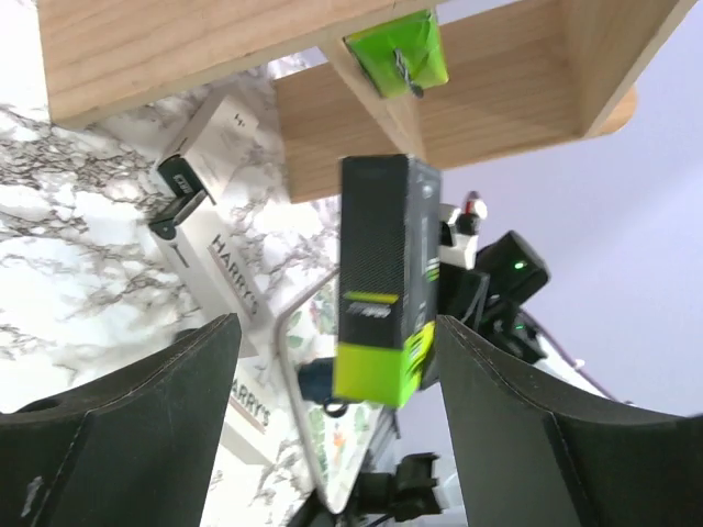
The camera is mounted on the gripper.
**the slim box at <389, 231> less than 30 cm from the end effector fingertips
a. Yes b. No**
a.

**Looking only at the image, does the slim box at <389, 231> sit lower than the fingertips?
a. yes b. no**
b.

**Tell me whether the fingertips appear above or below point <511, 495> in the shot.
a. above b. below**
a.

